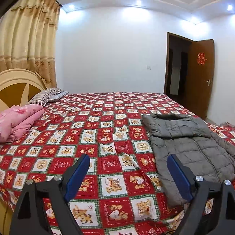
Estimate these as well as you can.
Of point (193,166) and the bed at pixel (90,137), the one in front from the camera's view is point (193,166).
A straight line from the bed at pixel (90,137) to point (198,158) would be 51.0 centimetres long.
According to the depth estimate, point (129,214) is 20.7 centimetres from the camera.
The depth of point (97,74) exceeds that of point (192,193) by 208.3 centimetres.
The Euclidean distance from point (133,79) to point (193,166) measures 217.8 centimetres.
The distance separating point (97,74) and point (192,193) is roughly 232.9 centimetres.
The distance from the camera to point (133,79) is 226.2 centimetres.
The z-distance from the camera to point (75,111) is 85.6 centimetres.
